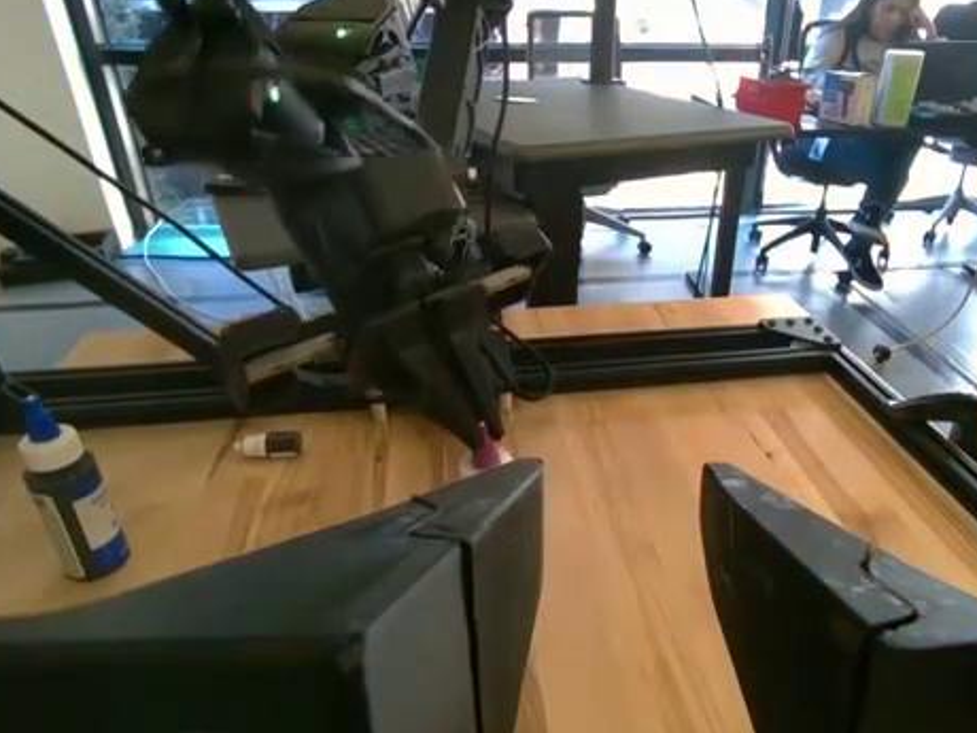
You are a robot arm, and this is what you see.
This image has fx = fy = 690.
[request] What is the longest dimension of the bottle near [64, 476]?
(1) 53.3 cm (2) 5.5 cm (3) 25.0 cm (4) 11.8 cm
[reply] (4)
